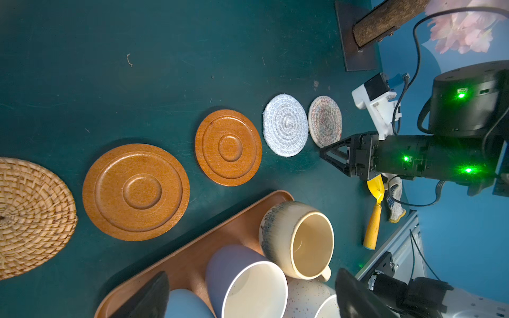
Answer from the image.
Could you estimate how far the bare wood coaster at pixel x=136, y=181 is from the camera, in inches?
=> Depth: 8.4 inches.
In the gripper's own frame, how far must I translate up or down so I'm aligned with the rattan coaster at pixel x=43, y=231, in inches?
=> Shift 1.8 inches down.
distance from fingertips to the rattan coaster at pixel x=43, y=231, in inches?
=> 8.7 inches.
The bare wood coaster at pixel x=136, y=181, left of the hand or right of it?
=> Left.
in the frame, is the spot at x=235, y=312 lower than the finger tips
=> Yes.
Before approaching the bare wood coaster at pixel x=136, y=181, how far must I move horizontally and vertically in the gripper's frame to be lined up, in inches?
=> It's 5.4 inches left and 1.0 inches down.
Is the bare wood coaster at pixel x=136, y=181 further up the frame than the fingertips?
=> Yes.
